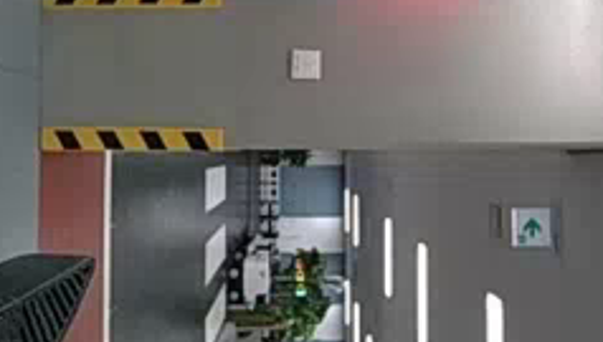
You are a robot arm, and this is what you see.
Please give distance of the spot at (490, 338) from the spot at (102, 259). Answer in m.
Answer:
2.789 m.
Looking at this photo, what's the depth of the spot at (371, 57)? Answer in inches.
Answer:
89.7 in.
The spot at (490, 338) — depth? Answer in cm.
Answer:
411.7 cm.
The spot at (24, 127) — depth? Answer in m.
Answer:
2.111 m.
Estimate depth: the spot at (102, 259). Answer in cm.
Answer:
297.1 cm.
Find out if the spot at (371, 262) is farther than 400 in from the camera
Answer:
No.
